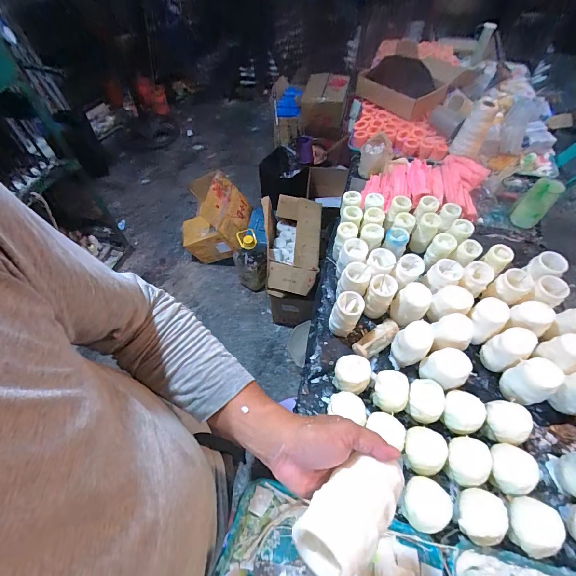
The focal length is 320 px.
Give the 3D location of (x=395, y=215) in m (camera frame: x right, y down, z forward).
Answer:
(0.281, -0.190, 0.827)

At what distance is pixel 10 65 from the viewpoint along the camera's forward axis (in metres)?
1.044

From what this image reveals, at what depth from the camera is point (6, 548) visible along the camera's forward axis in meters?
0.158

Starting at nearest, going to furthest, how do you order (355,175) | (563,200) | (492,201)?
(492,201), (355,175), (563,200)

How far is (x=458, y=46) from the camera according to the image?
5.920 ft

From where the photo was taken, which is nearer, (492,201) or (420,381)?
(420,381)

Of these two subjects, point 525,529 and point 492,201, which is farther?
point 492,201

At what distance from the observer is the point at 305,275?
3.784ft

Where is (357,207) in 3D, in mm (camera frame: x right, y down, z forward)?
(181, -210, 821)

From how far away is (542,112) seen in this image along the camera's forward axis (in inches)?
46.99

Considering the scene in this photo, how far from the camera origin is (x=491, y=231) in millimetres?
918

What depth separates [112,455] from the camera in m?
0.231

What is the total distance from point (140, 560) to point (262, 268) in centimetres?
130.6

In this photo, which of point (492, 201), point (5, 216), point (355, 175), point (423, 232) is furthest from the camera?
point (355, 175)

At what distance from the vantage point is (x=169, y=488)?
26.3cm

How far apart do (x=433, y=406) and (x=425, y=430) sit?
1.80 inches

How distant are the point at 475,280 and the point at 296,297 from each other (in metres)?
0.688

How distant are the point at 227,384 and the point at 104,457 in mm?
144

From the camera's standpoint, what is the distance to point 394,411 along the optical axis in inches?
23.65

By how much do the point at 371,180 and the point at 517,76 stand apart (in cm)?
119.8

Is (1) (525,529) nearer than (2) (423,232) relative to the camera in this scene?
Yes

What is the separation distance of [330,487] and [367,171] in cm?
97.7

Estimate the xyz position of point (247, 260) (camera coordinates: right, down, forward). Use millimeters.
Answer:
(-188, -127, 1475)
